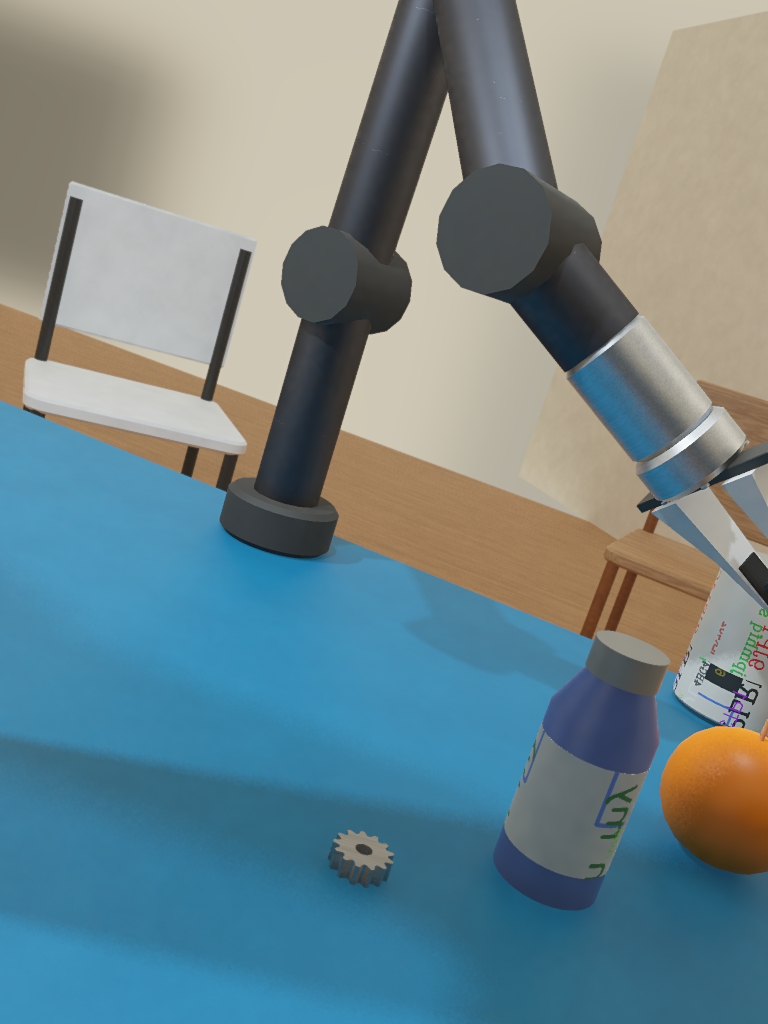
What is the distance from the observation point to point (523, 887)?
389 mm

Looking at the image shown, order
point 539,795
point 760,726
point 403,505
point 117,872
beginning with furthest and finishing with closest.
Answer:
point 403,505
point 760,726
point 539,795
point 117,872

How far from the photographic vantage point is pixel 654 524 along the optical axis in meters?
2.423

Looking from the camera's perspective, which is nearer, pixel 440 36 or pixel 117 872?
pixel 117 872

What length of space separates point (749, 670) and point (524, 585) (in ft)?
9.156

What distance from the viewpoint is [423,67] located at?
2.118 ft

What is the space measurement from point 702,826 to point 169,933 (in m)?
0.247

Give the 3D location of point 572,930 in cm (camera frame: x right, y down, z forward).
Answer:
(7.2, 16.1, 37.6)

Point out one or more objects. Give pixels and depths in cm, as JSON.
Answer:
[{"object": "bottle", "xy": [584, 775], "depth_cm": 37.4}]

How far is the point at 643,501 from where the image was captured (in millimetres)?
583

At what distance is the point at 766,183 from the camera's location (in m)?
4.268

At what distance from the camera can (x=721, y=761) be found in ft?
1.448

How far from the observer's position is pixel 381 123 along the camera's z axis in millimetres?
656

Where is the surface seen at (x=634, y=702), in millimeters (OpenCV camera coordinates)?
(96, 73, 374)

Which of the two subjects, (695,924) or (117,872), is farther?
(695,924)

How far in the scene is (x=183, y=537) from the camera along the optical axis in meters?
0.686

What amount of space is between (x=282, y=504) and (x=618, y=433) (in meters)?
0.274

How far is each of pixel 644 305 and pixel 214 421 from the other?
3.370 m
